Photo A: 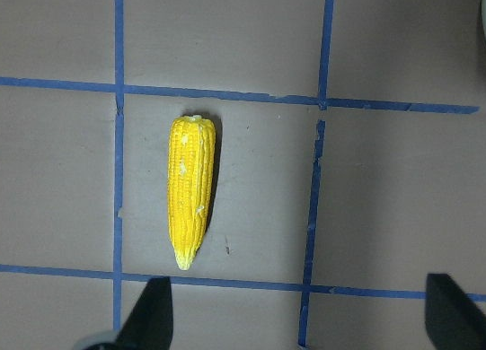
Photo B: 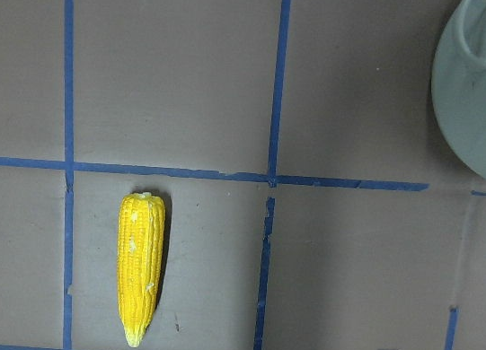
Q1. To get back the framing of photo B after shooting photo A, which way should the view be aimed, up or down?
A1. up

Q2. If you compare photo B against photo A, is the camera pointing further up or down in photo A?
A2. down

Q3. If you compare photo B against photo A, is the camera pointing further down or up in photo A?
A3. down

